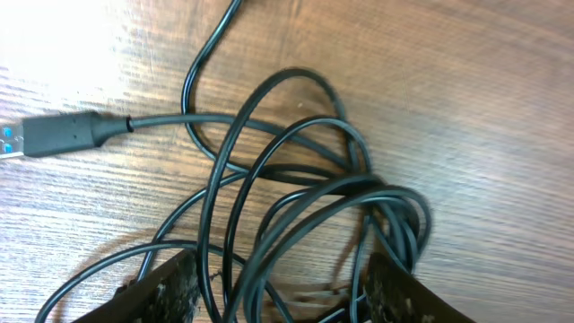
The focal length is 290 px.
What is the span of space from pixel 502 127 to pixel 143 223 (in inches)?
6.96

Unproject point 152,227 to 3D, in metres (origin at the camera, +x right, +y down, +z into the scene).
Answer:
(-0.059, 0.028, 0.126)

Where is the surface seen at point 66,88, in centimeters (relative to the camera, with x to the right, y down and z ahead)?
(-8.4, -2.8, 11.0)

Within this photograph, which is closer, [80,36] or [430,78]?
[80,36]

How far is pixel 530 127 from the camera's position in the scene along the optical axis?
0.481 ft

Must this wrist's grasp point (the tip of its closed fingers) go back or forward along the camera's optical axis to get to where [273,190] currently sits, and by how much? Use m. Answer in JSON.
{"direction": "forward", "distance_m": 0.036}

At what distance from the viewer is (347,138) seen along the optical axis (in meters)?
0.131

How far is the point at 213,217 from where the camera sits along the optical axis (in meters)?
0.129

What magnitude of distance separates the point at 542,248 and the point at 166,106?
8.38 inches

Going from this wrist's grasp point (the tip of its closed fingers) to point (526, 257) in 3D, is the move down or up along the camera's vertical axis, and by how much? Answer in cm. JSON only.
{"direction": "down", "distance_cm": 2.1}

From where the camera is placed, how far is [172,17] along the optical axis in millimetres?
111

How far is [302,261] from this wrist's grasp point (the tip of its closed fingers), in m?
0.049

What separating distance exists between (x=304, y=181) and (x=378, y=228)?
4.3cm

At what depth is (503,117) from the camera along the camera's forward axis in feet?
0.469

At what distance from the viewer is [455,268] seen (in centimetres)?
15.8

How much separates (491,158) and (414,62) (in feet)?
0.214

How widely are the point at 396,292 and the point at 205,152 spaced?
3.42 inches

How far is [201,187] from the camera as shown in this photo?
0.126 meters

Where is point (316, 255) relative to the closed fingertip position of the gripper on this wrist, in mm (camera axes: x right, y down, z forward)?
(15, 12, 47)

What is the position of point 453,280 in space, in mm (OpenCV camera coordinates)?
(92, 65, 159)

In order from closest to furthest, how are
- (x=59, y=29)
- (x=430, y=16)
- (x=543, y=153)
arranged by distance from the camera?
(x=59, y=29), (x=430, y=16), (x=543, y=153)

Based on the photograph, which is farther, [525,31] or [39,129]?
[525,31]

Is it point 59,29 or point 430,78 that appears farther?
point 430,78

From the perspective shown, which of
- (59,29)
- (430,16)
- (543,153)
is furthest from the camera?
(543,153)

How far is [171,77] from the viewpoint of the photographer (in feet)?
0.377

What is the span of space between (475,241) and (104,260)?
18.3 centimetres

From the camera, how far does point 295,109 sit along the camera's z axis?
12.5 cm
